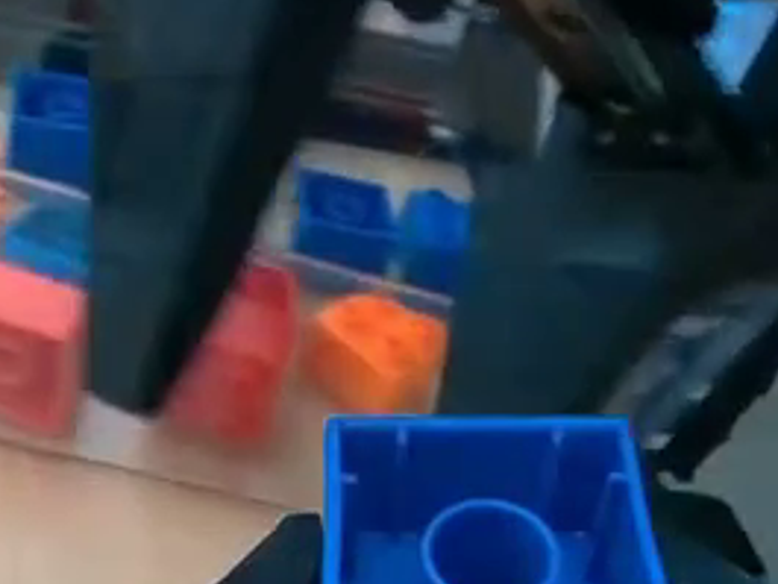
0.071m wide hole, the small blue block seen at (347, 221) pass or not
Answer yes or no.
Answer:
yes
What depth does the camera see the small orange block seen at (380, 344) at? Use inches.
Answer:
10.9
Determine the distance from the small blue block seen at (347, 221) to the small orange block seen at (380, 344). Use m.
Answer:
0.055
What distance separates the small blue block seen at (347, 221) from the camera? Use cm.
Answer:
30.9
